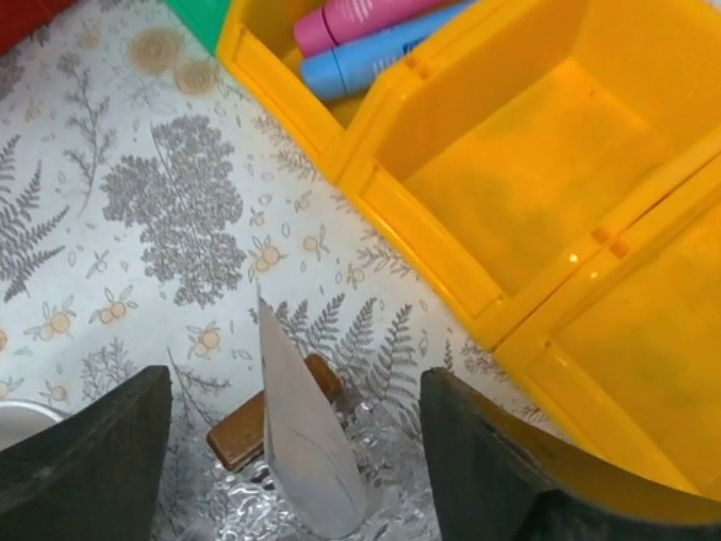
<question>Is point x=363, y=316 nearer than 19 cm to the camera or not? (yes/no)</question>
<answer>No.</answer>
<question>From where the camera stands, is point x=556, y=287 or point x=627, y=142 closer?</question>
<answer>Point x=556, y=287.</answer>
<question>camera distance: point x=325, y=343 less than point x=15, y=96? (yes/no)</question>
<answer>Yes.</answer>
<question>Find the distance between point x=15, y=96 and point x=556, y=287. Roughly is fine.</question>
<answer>About 38 cm.</answer>
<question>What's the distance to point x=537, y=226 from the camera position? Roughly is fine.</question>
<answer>About 36 cm.</answer>
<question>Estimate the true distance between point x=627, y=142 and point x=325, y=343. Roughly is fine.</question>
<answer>About 21 cm.</answer>
